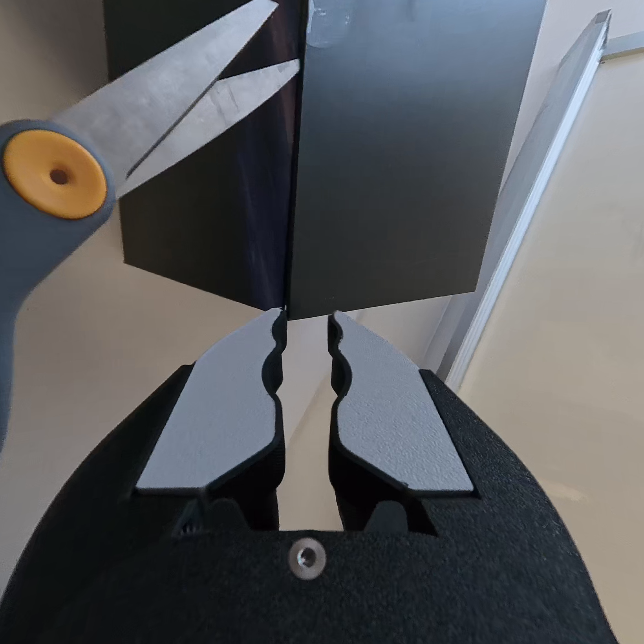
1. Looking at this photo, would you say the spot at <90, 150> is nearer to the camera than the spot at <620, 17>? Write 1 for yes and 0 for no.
1
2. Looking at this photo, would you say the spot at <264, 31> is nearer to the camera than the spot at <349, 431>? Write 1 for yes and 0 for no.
0
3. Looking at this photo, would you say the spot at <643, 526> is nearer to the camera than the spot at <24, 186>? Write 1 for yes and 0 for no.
0
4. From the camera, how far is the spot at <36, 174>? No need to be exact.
Close to 6 centimetres.
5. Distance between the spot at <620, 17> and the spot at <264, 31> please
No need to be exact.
It's about 88 centimetres.
